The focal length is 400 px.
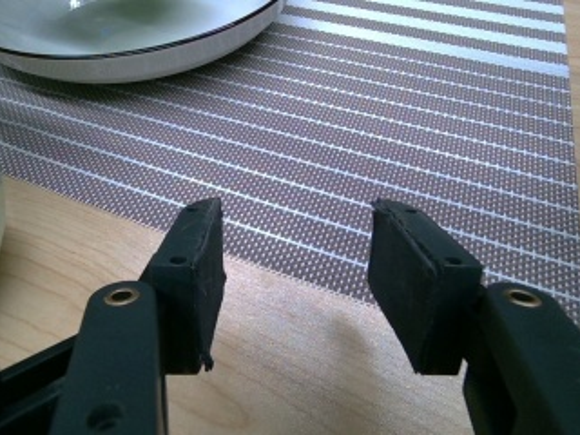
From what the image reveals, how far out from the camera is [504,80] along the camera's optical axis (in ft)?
0.650

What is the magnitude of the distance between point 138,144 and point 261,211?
65 millimetres

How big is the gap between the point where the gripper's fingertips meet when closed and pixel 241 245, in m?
0.030

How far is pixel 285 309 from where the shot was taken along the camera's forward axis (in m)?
0.123

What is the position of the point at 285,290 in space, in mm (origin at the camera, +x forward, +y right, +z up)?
(127, -2, -24)

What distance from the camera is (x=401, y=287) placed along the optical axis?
8.6 centimetres

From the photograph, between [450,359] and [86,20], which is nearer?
[450,359]

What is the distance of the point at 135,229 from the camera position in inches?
5.48

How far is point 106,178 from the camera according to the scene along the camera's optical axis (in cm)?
15.3

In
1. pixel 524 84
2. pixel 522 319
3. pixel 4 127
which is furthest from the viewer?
pixel 524 84

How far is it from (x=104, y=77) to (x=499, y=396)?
0.558 feet

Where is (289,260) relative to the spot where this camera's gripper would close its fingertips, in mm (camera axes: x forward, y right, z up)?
(21, -2, -8)

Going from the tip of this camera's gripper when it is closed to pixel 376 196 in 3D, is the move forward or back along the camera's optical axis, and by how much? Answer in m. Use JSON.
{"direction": "forward", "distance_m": 0.039}

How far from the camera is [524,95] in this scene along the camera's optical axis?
19.1cm

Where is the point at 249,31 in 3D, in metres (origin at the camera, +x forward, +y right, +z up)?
(0.176, -0.019, 0.084)

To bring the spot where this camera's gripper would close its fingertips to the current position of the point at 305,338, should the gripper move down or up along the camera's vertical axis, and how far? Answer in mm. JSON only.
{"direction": "down", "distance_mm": 29}

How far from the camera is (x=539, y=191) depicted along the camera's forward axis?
0.511ft

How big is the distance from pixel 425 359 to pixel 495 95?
0.518 ft

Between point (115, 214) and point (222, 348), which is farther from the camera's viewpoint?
point (115, 214)

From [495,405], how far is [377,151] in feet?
0.382

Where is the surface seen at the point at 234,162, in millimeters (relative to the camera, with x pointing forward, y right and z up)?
(160, -23, 23)

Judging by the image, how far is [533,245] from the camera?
141 mm

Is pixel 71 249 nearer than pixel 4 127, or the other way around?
pixel 71 249

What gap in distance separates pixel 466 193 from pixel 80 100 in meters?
0.176

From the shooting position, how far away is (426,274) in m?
0.075

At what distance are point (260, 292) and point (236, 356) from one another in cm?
2.1

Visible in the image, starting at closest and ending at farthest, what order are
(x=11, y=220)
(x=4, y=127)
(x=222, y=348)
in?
(x=222, y=348)
(x=11, y=220)
(x=4, y=127)
